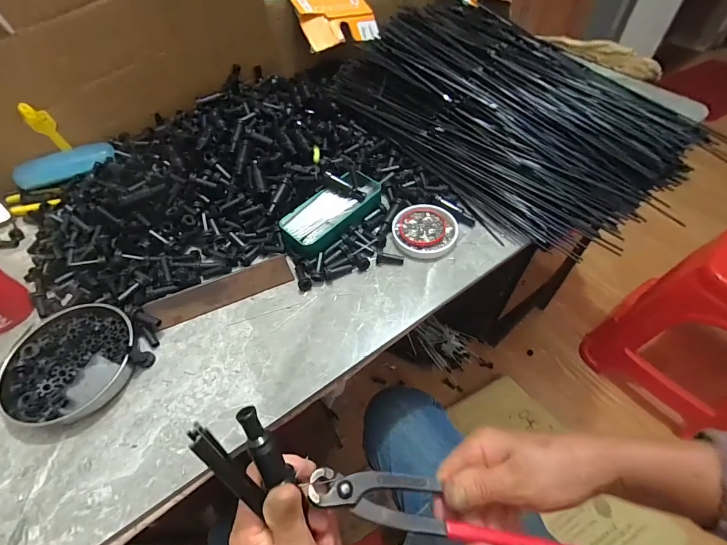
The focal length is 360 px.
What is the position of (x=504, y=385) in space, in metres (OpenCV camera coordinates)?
(0.460, 0.371, 1.176)

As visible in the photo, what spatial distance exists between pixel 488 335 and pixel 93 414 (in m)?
1.036

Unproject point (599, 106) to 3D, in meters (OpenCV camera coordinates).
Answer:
(0.363, -0.256, 0.555)

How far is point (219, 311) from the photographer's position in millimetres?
469

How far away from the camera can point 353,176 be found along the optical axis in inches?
21.97

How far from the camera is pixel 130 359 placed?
40.7 cm

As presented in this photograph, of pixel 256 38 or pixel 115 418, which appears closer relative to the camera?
pixel 115 418

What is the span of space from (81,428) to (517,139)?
2.267 ft

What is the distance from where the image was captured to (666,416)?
1.157 m

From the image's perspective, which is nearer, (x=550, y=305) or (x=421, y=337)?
(x=421, y=337)

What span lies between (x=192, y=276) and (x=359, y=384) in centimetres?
83.6

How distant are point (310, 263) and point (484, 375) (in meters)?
0.927

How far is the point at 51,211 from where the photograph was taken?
582mm

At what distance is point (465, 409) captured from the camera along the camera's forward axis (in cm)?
121.3

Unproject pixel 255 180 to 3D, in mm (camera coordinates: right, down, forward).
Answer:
(-165, -140, 547)

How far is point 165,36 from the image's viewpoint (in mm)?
620

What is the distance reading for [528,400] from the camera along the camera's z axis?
1.145 m

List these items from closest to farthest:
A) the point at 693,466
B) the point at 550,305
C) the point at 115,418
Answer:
the point at 693,466 → the point at 115,418 → the point at 550,305

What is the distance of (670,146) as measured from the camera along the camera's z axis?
1.635 feet

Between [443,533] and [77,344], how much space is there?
454 mm

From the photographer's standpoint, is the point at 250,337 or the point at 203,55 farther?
the point at 203,55

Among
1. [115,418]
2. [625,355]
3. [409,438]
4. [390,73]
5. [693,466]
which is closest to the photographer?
[693,466]

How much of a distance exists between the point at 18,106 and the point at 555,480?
85.6 cm
